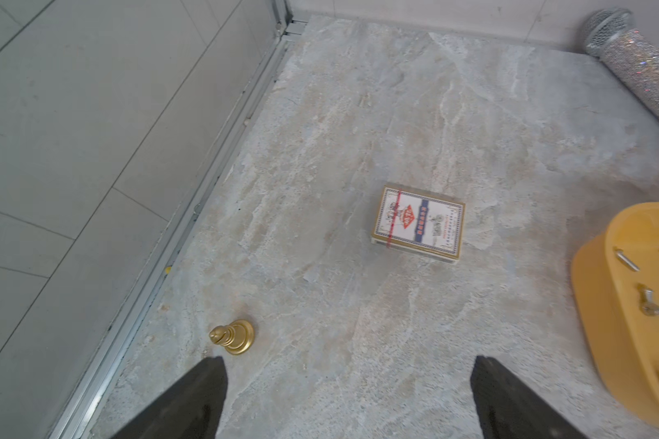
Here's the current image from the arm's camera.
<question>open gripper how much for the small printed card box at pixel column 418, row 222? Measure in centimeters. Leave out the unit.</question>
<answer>5.8</answer>
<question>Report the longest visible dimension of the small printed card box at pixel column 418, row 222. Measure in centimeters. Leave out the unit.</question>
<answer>8.4</answer>
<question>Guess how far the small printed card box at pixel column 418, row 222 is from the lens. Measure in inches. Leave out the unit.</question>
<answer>10.8</answer>
